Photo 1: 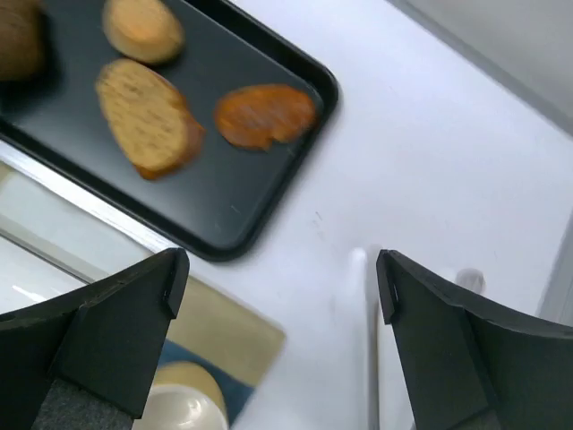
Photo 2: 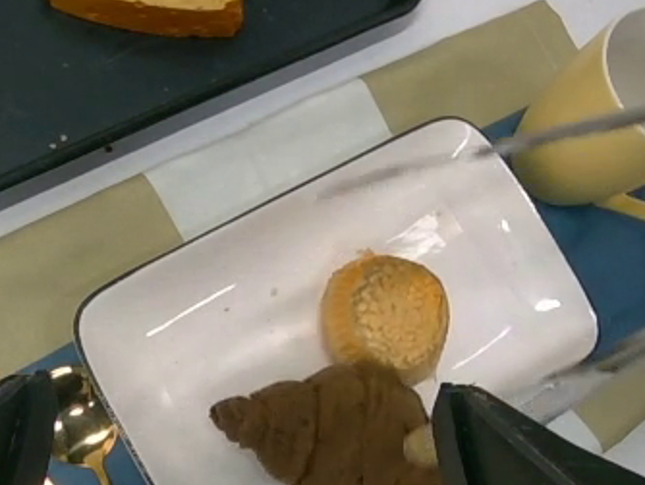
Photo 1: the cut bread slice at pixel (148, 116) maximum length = 4.6 inches.
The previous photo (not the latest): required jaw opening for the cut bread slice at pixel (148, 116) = 2.9 inches.
